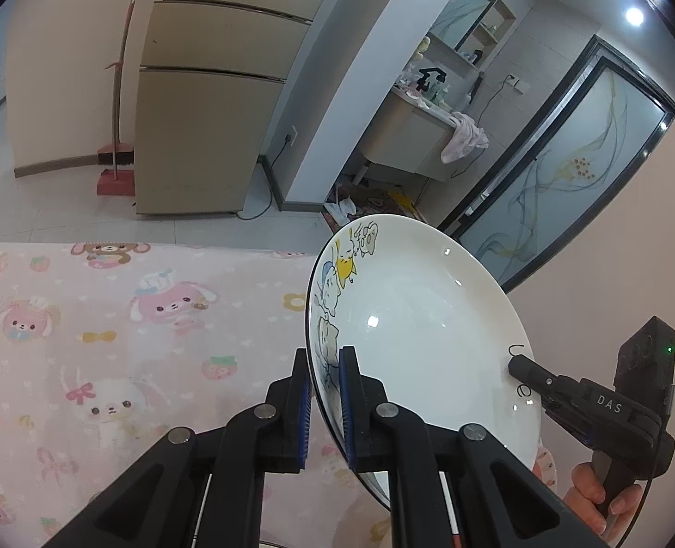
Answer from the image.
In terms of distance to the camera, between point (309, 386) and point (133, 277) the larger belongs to point (133, 277).
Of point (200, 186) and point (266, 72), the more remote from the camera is point (200, 186).
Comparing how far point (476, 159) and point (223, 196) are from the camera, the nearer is point (223, 196).
